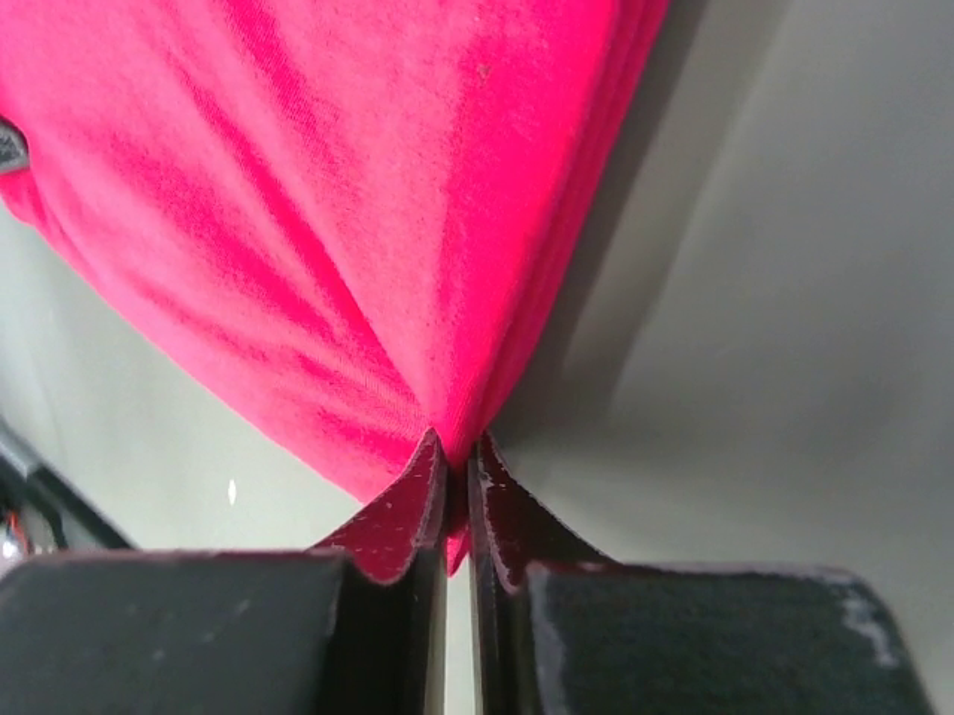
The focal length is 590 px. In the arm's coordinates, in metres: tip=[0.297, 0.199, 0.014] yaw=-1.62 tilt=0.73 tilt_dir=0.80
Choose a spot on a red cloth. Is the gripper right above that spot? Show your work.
Red cloth: at (325, 194)
Going straight down, the gripper lands at: (473, 433)
Offset right in the image ≈ -0.038 m
Offset up in the image ≈ 0.058 m
Image right, in the arm's axes = (cos(yaw), sin(yaw)) = (cos(-1.62), sin(-1.62)) = (-0.049, -0.999)
Image up, in the arm's axes = (-sin(yaw), cos(yaw)) = (0.999, -0.049)
Move = offset right × image right + offset up × image up = -0.038 × (-0.049, -0.999) + 0.058 × (0.999, -0.049) = (0.060, 0.035) m
Goal = tip + move = (0.297, 0.199) + (0.060, 0.035) = (0.357, 0.234) m
Length of the move = √(0.060² + 0.035²) = 0.069 m
Lined up (within 0.02 m)? 0.069 ≥ 0.02, so no
